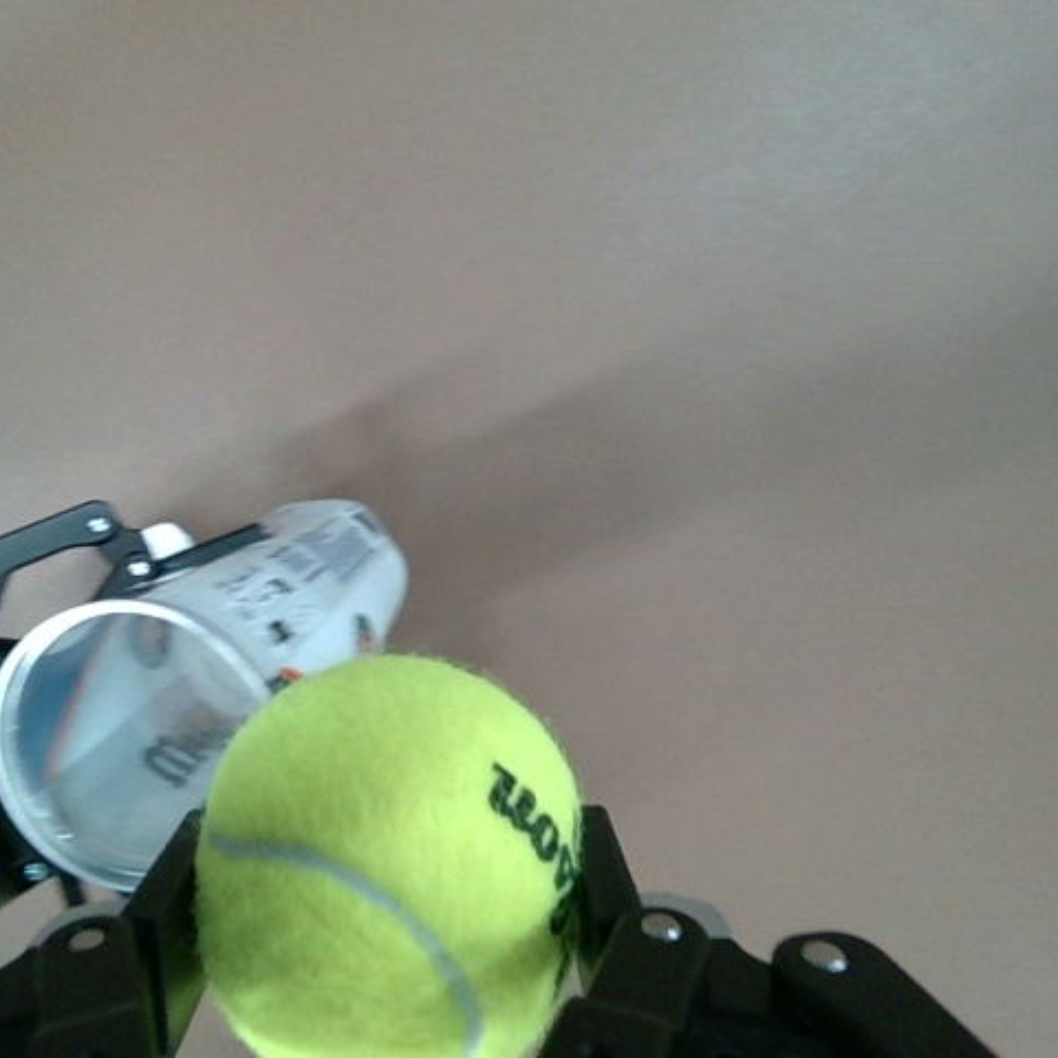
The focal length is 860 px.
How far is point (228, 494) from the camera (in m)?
0.42
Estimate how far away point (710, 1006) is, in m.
0.10
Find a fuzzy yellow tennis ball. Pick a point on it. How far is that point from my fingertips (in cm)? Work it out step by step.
Where the fingertips would meet: at (396, 843), depth ≈ 16.4 cm
Fuzzy yellow tennis ball: at (386, 860), depth ≈ 11.5 cm
Forward = object depth − fingertip depth = 11.5 − 16.4 = -4.9 cm
Right of the fingertips ≈ 0.2 cm
Down from the fingertips ≈ -1.5 cm
Distance = √(forward² + right² + down²) = √((-4.9)² + 0.2² + (-1.5)²) = 5.1 cm
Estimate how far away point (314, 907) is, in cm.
11.5
